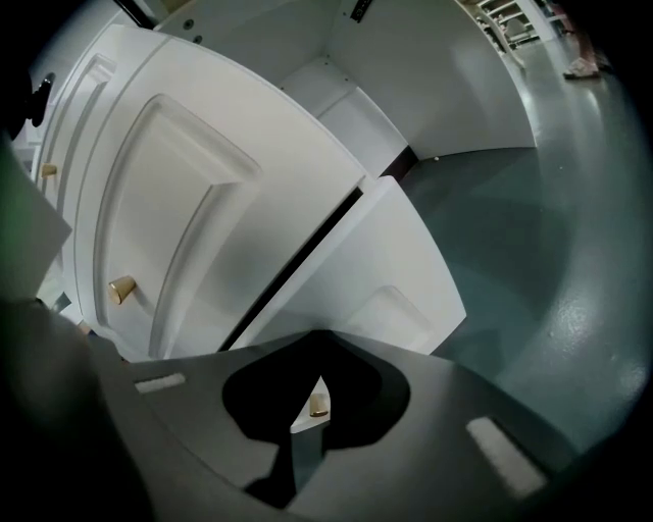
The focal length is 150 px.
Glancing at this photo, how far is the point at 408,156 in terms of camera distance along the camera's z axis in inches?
27.99

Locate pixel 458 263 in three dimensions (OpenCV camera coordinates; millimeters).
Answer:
(305, 13, 299)

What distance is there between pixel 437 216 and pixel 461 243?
14.5cm

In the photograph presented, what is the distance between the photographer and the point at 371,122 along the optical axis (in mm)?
612

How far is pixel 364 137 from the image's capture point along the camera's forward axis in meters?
0.635

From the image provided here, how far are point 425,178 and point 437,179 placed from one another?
0.246 ft

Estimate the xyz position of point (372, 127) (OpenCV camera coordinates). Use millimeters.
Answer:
(222, -656, 622)

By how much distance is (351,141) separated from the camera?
24.88 inches

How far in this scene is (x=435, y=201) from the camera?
46.6 centimetres

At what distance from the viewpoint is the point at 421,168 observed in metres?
0.647

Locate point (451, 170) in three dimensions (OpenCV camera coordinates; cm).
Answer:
(48.7, -34.8, 46.6)

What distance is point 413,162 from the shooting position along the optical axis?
0.726 metres

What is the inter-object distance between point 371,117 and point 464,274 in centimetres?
81.7

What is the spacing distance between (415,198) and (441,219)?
0.204 meters

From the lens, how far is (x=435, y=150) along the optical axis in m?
0.570

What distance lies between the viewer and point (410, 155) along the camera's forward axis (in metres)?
0.710
